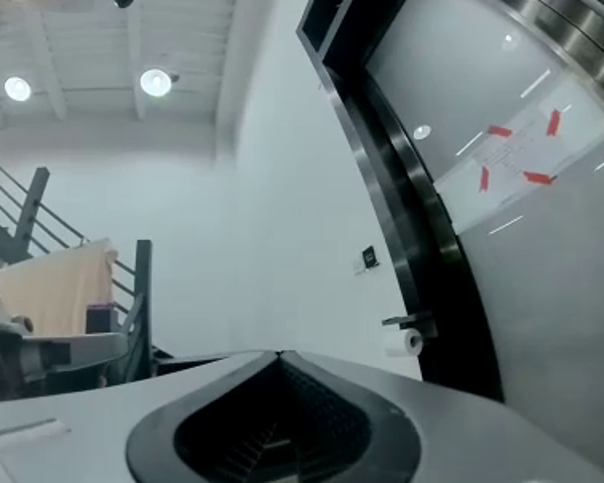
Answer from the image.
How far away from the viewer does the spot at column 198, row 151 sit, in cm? 445.7 cm
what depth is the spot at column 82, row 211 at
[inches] 124.6 in
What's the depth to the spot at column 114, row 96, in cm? 382.8 cm
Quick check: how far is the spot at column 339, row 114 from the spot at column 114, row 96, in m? 5.540 m
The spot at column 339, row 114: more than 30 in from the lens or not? Yep
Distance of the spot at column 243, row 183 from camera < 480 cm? Yep
